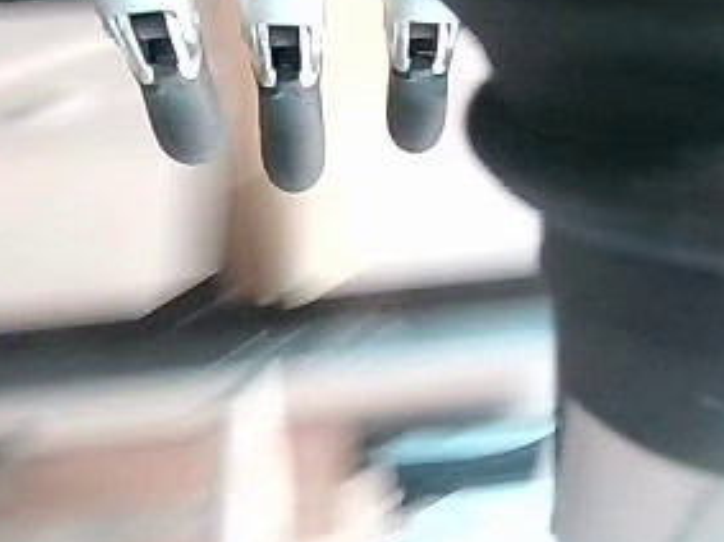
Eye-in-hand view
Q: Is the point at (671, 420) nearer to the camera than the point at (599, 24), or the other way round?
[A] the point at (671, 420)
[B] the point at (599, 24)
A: [B] the point at (599, 24)
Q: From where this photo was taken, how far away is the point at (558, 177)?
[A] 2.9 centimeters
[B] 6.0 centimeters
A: [B] 6.0 centimeters
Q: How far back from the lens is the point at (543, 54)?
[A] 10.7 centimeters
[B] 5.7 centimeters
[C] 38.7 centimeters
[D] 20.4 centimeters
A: [B] 5.7 centimeters
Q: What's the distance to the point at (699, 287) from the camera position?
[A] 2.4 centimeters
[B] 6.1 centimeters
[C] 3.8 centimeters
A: [B] 6.1 centimeters
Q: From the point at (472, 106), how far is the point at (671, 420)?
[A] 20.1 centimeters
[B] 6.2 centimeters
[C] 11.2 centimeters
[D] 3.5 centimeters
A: [D] 3.5 centimeters
